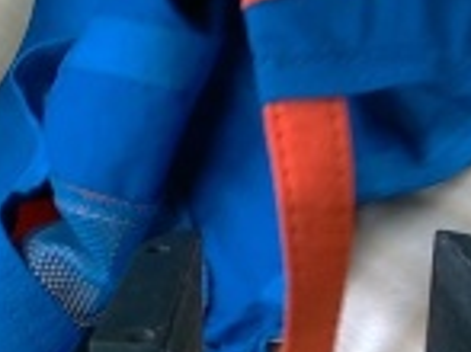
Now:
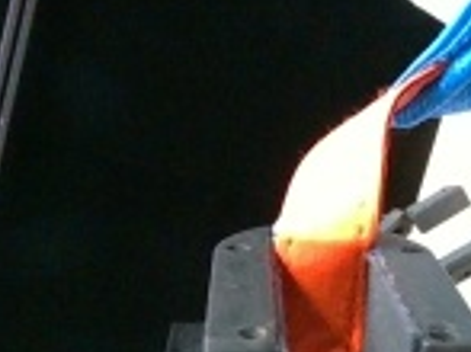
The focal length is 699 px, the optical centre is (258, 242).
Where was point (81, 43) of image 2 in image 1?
out of view
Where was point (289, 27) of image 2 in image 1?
out of view
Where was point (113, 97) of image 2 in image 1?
out of view
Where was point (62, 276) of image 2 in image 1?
out of view
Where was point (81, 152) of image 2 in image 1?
out of view
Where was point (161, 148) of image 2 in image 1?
out of view
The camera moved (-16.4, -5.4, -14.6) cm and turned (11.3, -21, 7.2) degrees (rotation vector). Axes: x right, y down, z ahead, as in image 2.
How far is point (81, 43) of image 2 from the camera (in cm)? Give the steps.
Same point in image 1: out of view, so can't triangulate
Depth by eye ≈ 115.5 cm
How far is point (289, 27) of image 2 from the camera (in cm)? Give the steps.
Same point in image 1: out of view, so can't triangulate
Depth by eye ≈ 125.3 cm
